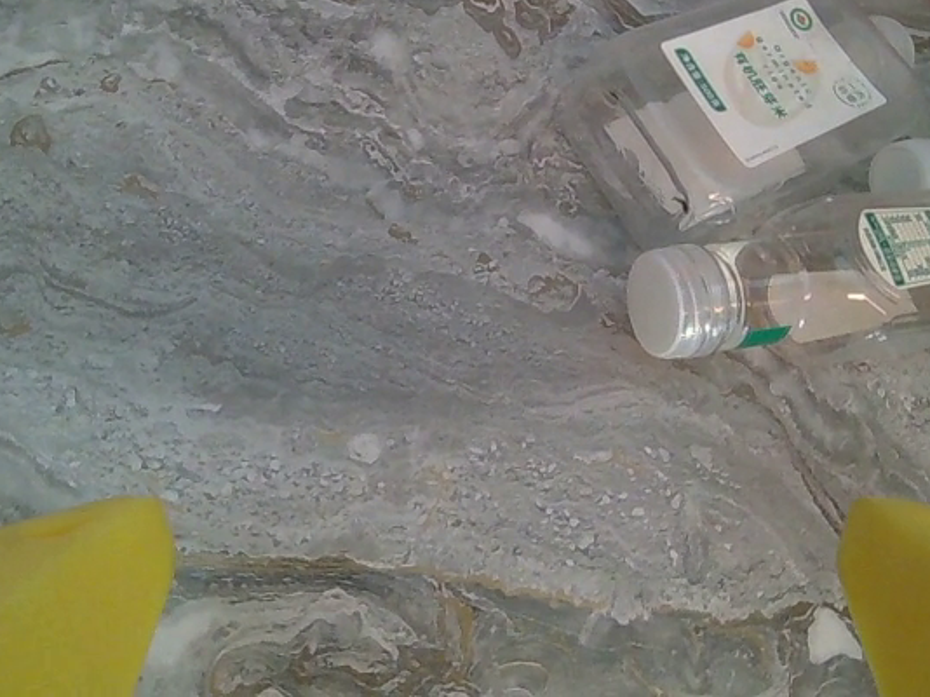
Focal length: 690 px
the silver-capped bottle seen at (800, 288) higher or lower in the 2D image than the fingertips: Higher.
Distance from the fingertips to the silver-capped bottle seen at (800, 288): 18.6 cm.
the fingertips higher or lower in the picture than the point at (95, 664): Higher.
